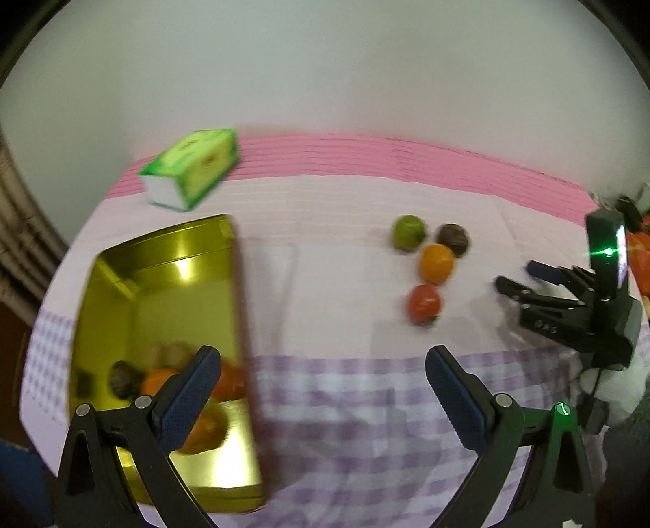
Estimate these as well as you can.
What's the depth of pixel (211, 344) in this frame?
around 19.5 centimetres

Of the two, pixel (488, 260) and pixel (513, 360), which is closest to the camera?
pixel (513, 360)

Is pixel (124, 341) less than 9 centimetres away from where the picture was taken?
nope

